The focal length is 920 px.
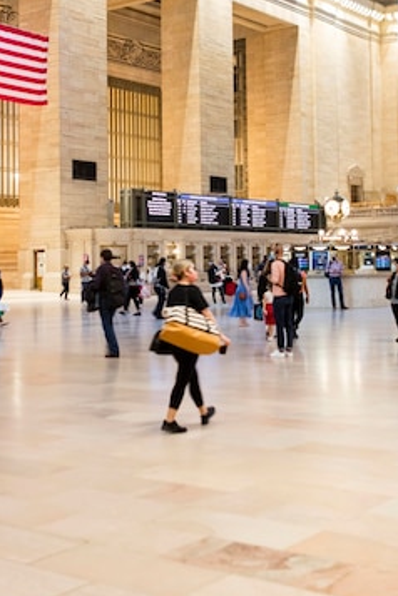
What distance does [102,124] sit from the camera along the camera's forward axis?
1090 inches

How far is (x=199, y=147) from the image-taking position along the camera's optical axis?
3139 cm

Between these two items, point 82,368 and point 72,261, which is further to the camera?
point 72,261

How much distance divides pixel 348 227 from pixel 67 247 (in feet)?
44.0

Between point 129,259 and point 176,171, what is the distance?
6601mm

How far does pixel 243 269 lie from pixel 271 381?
7.61 metres

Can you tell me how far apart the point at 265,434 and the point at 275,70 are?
3302 cm

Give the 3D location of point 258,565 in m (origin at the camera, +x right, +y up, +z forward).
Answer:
(0.23, -1.01, 3.58)

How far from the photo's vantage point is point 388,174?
42826 millimetres

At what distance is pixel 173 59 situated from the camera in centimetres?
3216

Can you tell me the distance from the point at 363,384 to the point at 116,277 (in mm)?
3635

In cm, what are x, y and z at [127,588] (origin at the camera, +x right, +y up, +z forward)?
(-25, -103, 335)

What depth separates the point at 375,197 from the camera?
4176 centimetres

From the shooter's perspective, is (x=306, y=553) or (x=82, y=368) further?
(x=82, y=368)

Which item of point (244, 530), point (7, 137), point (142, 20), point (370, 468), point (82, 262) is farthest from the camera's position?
point (142, 20)

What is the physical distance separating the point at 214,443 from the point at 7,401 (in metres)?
2.56

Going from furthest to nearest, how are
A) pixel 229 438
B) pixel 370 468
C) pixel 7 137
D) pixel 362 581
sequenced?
pixel 7 137
pixel 229 438
pixel 370 468
pixel 362 581

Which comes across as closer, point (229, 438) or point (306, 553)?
point (306, 553)

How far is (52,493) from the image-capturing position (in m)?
4.72

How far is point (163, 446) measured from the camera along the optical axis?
5.88 meters

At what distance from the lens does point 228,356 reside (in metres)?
11.3

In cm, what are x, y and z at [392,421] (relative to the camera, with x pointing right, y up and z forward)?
(138, -88, 665)

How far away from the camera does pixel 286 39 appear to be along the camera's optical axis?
37.0 meters
